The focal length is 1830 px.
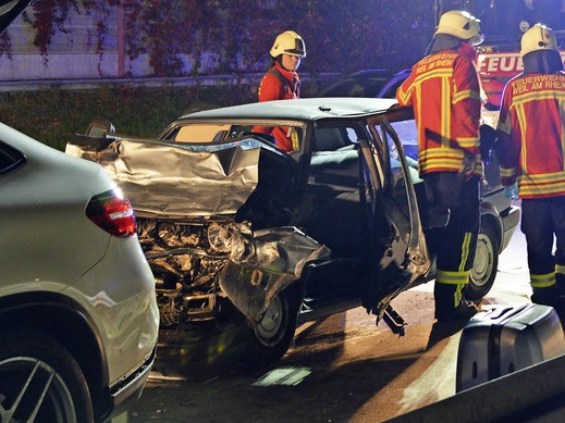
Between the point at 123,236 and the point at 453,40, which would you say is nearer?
the point at 123,236

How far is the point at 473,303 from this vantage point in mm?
12103

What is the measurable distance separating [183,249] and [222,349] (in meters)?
0.57

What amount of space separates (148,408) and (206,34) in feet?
67.3

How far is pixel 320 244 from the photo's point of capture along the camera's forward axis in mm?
9770

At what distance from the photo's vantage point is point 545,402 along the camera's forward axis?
666 centimetres

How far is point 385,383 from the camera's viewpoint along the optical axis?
990 cm

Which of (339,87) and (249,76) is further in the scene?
(249,76)

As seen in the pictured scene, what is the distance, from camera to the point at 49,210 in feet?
21.6

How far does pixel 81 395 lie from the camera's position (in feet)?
21.9

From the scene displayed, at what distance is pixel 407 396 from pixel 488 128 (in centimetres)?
315

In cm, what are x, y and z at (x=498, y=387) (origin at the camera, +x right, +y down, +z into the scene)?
(76, 62, 643)

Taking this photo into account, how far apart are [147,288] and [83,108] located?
62.1 feet

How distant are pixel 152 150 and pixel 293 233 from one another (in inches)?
37.1

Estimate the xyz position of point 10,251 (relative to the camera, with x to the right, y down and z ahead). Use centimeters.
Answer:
(-93, 14, 629)

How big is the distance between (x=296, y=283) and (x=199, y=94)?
19.2 meters

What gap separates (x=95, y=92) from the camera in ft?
86.0

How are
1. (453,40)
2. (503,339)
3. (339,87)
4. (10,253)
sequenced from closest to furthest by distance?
(10,253) < (503,339) < (453,40) < (339,87)

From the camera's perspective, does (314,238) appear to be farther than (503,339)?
Yes

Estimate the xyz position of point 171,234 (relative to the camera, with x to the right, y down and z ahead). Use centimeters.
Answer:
(-58, 12, 950)

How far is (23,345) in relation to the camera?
6365mm

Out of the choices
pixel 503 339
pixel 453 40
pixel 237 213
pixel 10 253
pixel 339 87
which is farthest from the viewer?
pixel 339 87

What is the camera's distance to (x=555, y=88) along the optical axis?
1183 centimetres
